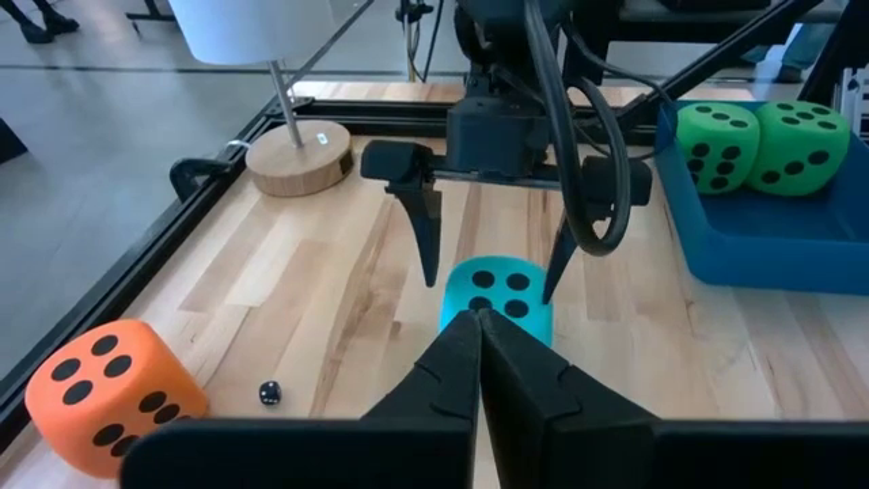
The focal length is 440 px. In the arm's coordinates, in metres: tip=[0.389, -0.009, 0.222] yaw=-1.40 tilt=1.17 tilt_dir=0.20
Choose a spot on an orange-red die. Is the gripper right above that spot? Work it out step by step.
Orange-red die: at (113, 386)
Going straight down, the gripper lands: below the image
Offset right in the image ≈ -0.233 m
Offset up in the image ≈ 0.078 m
Image right, in the arm's axes = (cos(yaw), sin(yaw)) = (cos(-1.40), sin(-1.40)) = (0.170, -0.985)
Image up, in the arm's axes = (-sin(yaw), cos(yaw)) = (0.985, 0.170)
Move = offset right × image right + offset up × image up = -0.233 × (0.170, -0.985) + 0.078 × (0.985, 0.170) = (0.037, 0.243) m
Goal = tip + move = (0.389, -0.009) + (0.037, 0.243) = (0.426, 0.234) m
Length of the move = √(0.037² + 0.243²) = 0.246 m
Lined up (within 0.02 m)? 0.246 ≥ 0.02, so no
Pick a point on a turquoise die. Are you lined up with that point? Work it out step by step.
Turquoise die: at (496, 283)
Going straight down, the gripper lands: below the image
Offset right in the image ≈ 0.023 m
Offset up in the image ≈ 0.155 m
Image right, in the arm's axes = (cos(yaw), sin(yaw)) = (cos(-1.40), sin(-1.40)) = (0.170, -0.985)
Image up, in the arm's axes = (-sin(yaw), cos(yaw)) = (0.985, 0.170)
Move = offset right × image right + offset up × image up = 0.023 × (0.170, -0.985) + 0.155 × (0.985, 0.170) = (0.157, 0.004) m
Goal = tip + move = (0.389, -0.009) + (0.157, 0.004) = (0.546, -0.005) m
Length of the move = √(0.157² + 0.004²) = 0.157 m
Lined up (within 0.02 m)? 0.157 ≥ 0.02, so no
